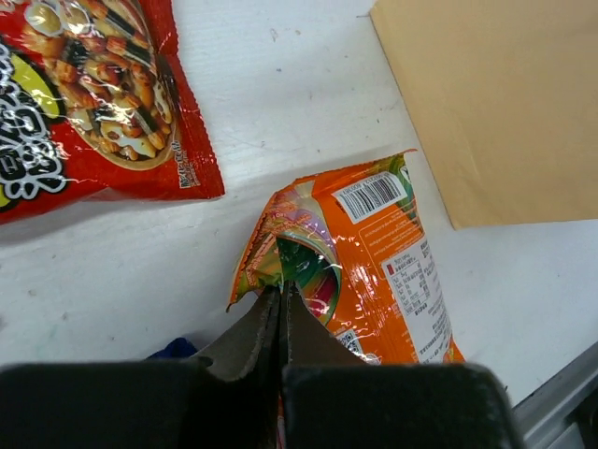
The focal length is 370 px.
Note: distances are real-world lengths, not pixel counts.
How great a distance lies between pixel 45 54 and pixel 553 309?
0.33m

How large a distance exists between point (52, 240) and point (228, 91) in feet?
0.35

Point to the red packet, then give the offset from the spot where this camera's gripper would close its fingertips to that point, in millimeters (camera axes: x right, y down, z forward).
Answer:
(89,103), offset (-71, -70, -16)

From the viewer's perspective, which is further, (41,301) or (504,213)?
(504,213)

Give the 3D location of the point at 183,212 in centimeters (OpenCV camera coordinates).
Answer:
(-5.7, -0.7, 17.1)

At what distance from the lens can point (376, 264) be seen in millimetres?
157

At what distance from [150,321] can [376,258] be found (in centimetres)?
10.3

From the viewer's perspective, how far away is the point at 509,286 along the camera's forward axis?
25.0 centimetres

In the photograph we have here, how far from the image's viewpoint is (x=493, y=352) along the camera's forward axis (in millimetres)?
238

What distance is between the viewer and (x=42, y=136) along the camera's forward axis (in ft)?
0.40

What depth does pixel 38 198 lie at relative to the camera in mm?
123

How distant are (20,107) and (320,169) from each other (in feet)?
0.43

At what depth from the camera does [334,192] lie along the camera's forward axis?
16.0cm

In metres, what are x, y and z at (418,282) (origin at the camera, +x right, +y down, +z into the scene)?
(0.052, 0.025, 0.168)

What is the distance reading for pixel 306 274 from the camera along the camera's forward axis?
14.4 cm

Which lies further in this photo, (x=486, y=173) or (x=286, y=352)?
(x=486, y=173)

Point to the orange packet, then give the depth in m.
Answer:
(378,257), 0.158 m

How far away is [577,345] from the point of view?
272 millimetres

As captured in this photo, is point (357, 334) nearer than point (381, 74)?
Yes
